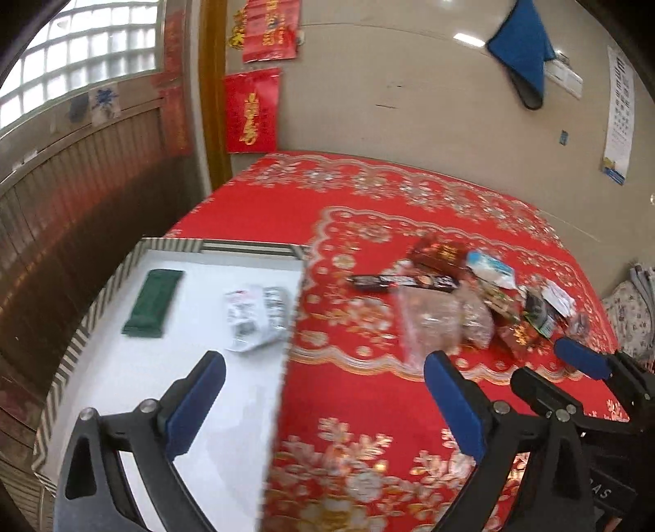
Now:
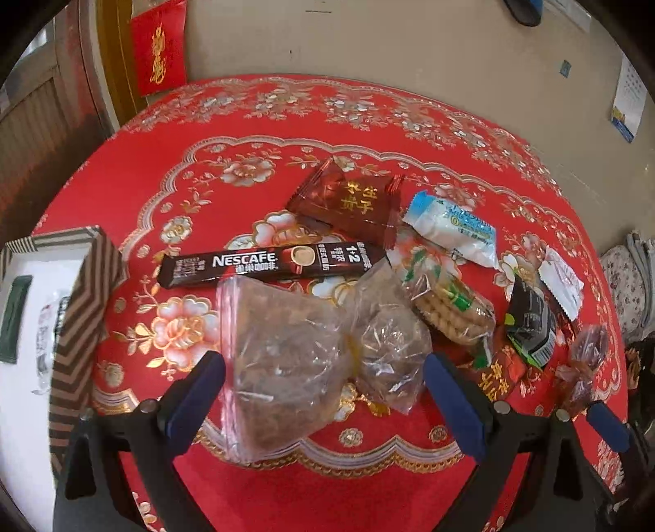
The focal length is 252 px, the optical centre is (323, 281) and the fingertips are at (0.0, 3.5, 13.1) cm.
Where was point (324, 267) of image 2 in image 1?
[437, 286]
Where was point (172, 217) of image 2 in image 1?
[336, 254]
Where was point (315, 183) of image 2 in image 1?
[425, 244]
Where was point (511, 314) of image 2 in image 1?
[526, 309]
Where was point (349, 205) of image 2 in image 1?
[444, 256]
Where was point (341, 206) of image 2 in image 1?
[440, 257]
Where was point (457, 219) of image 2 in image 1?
[493, 264]
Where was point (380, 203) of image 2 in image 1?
[457, 256]
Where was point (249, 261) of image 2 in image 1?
[401, 280]
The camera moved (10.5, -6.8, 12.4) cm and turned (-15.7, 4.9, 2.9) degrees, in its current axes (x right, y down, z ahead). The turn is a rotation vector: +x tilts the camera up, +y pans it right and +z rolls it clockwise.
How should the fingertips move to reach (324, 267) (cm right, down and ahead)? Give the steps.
Match in image 1: (437, 286)
Lens distortion: too large to triangulate
Depth by eye ≈ 14.7 cm
Right of the camera = (x - centre x) * depth / focal length = (324 - 323) * 14.7 / 252 = 0.1 cm
Down from the camera = (y - centre y) * depth / focal length = (267 - 281) * 14.7 / 252 = -0.8 cm
From the fingertips = (right, down, depth) - fingertips = (0.1, -0.8, 14.7) - (0.0, 3.5, 13.1) = (0.1, -4.3, 1.6) cm
If I closed now, would that point be between the fingertips? no
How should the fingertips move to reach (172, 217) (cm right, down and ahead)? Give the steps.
Match in image 1: (336, 254)
Lens distortion: too large to triangulate
Depth by eye ≈ 16.8 cm
Right of the camera ≈ -11.9 cm
Down from the camera ≈ -5.1 cm
From the fingertips = (right, down, depth) - fingertips = (-11.9, -5.1, 16.8) - (0.0, 3.5, 13.1) = (-11.9, -8.6, 3.7) cm
If I closed now, would that point be between the fingertips? no
